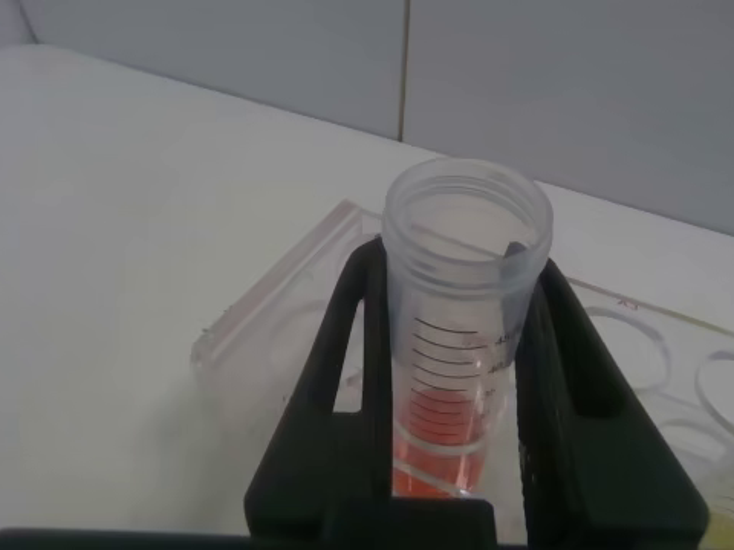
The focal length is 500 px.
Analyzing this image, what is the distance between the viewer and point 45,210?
0.990ft

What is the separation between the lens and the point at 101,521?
0.553 feet

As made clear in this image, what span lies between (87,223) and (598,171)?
30.8cm

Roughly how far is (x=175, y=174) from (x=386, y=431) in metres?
0.29

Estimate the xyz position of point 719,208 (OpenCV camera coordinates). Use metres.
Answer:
(0.215, -0.041, 0.284)

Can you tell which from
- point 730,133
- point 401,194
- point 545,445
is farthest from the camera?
point 730,133

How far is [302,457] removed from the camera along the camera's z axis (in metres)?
0.07

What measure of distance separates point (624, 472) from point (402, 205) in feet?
0.24

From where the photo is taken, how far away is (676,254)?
0.899 ft

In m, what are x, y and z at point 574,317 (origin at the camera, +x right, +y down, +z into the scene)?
(0.041, 0.008, 0.094)

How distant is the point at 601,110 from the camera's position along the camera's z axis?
28.7cm

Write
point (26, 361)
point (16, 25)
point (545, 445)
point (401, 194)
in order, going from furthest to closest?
point (16, 25)
point (26, 361)
point (401, 194)
point (545, 445)

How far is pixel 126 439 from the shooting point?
0.19 metres

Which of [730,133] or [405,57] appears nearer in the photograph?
[730,133]

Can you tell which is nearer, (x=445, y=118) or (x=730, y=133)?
(x=730, y=133)

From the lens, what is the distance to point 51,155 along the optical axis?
34.9cm

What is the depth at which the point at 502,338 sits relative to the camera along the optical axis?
106mm

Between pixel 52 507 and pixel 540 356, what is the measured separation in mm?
171

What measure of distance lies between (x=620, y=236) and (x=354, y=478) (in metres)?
0.27

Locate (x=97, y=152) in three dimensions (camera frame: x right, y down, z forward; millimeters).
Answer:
(-183, -84, 354)

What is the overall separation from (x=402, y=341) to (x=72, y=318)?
0.621ft

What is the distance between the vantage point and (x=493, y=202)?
11.8 centimetres
